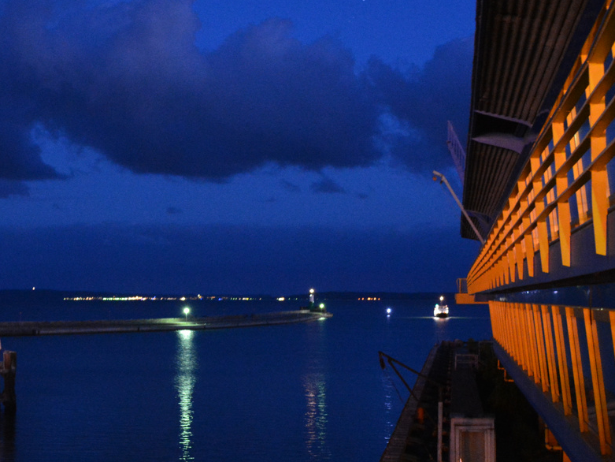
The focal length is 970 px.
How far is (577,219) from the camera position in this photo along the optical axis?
8201 mm

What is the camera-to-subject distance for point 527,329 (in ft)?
55.6

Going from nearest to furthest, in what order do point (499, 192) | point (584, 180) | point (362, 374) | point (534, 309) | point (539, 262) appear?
point (584, 180) → point (539, 262) → point (534, 309) → point (499, 192) → point (362, 374)

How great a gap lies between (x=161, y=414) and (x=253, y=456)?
32.2 feet

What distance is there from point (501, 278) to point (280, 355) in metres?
54.5

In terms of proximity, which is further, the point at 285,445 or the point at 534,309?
the point at 285,445

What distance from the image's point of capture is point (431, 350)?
72921mm

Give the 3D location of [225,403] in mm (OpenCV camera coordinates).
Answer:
(-3558, 7491, 41623)

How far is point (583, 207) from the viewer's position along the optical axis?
8105mm

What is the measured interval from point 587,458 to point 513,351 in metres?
14.7

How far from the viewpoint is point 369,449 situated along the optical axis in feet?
98.8

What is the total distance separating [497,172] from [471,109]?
27.9 ft

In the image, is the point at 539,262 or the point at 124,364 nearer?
the point at 539,262

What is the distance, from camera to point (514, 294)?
62.7 ft

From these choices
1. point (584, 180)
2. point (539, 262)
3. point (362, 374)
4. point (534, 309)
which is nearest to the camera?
point (584, 180)

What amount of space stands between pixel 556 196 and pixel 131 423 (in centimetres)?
2989

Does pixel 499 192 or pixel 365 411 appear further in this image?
pixel 365 411

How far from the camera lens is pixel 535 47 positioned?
46.4ft

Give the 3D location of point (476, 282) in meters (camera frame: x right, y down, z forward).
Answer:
(5.57, 1.74, 32.97)

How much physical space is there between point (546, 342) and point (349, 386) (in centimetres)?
3735

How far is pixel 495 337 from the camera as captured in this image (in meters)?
36.1

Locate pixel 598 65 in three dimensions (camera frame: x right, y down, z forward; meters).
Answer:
(1.58, -0.90, 5.58)

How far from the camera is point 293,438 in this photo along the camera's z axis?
3212cm
